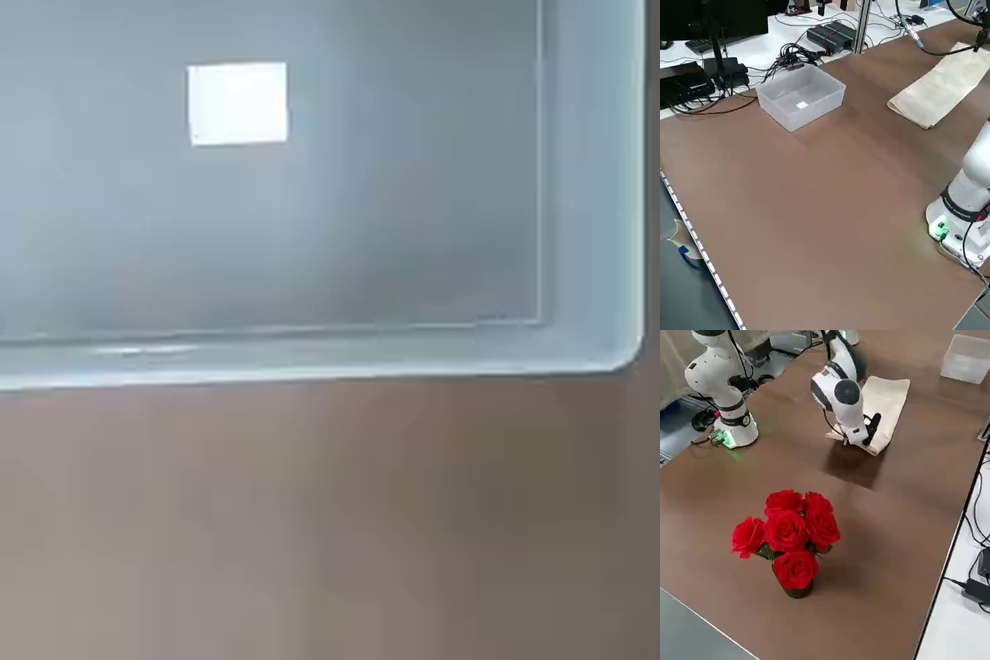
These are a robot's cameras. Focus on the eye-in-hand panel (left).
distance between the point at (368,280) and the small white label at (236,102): 4 in
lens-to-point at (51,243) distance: 23 in
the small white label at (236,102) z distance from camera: 23 in
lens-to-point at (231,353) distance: 21 in
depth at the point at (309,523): 23 in
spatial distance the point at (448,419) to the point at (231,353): 5 in
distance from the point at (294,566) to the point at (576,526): 5 in
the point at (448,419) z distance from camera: 23 in
